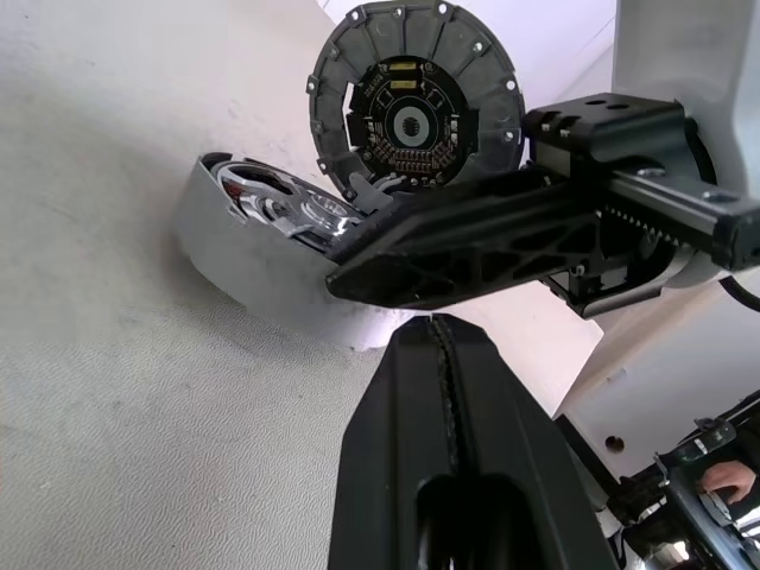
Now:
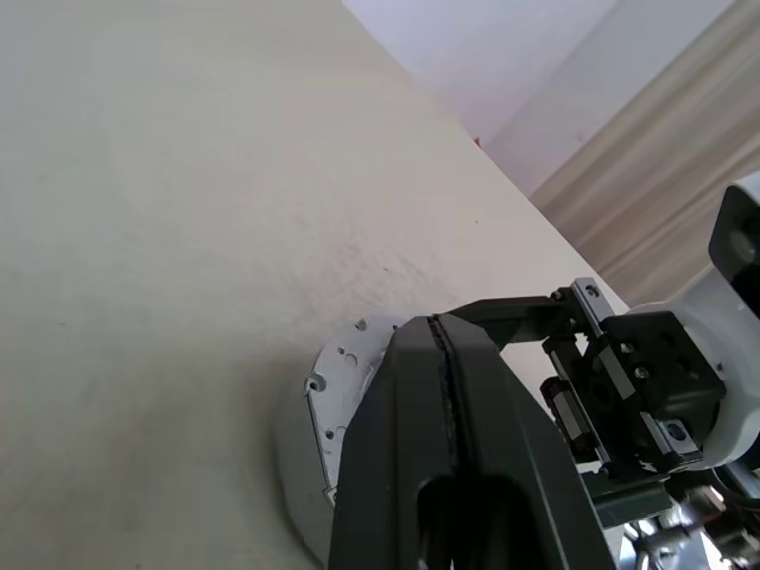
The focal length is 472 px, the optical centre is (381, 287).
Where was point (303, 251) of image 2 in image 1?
hidden
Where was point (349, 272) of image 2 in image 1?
hidden
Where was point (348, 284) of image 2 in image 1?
hidden
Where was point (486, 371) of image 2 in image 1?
on the gripper
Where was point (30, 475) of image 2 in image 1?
out of view
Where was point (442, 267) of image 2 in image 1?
hidden
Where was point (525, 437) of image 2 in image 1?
on the gripper
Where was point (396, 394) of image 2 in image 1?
on the gripper
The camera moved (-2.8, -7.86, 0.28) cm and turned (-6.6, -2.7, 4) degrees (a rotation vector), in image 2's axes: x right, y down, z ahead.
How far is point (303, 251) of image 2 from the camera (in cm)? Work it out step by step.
In image 1: hidden, so can't triangulate
Estimated depth ≈ 27.7 cm
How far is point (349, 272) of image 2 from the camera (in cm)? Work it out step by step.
In image 1: hidden, so can't triangulate
Estimated depth ≈ 29.3 cm
